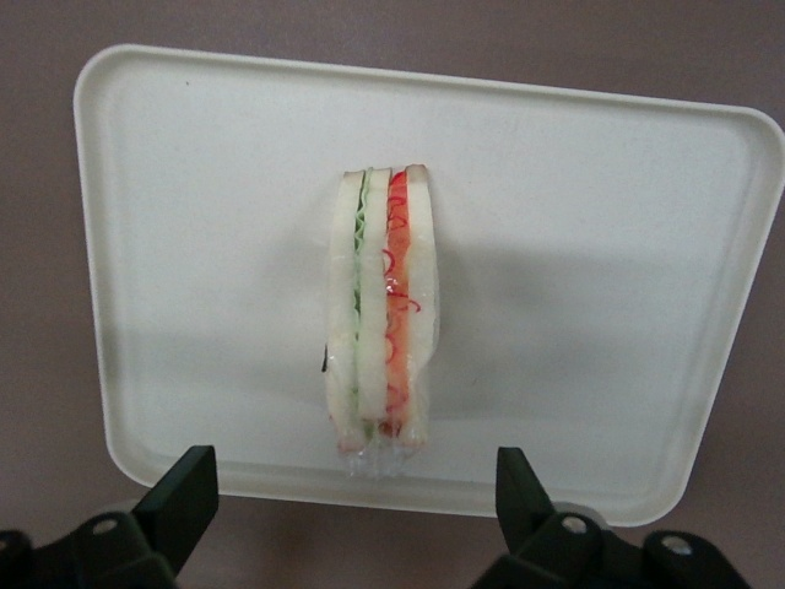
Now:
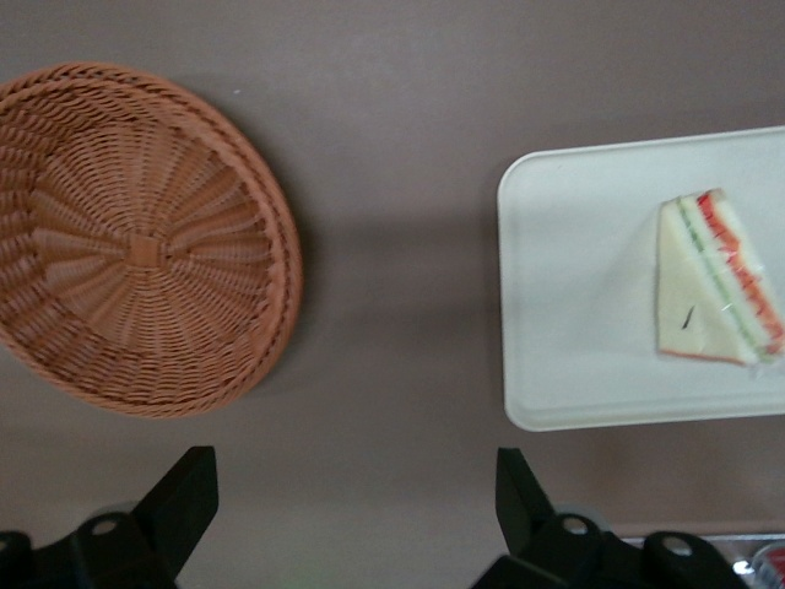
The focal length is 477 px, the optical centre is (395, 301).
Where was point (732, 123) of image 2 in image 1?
[451, 66]
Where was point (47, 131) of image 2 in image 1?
out of view
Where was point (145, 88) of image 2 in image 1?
out of view
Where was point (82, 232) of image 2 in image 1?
out of view
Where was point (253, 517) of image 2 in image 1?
out of view
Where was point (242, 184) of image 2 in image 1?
out of view
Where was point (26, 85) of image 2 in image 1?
out of view
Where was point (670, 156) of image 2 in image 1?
[357, 99]
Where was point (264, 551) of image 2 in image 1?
out of view
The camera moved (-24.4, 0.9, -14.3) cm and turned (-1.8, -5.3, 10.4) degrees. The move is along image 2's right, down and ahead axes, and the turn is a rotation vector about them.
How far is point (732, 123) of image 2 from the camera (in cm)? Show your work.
Match in image 1: (451, 66)
Lens distortion: small
With the camera's turn undone = (451, 66) rotated by (1.8, 5.3, -10.4) degrees = (451, 34)
Shift in x = 451 - 732 = -281 px
Pixels from centre = 451 - 395 = 56 px
Depth = (focal length * move right - pixels from centre * move ahead) / shift = (477 * (-24.4) - 56 * (-14.3)) / (-281) = (-11638.8 - (-800.8)) / (-281) = -10838 / (-281) = 38.6 cm
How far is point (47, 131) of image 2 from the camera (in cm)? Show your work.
Match in image 1: out of view, so can't triangulate
Depth ~ 38.1 cm
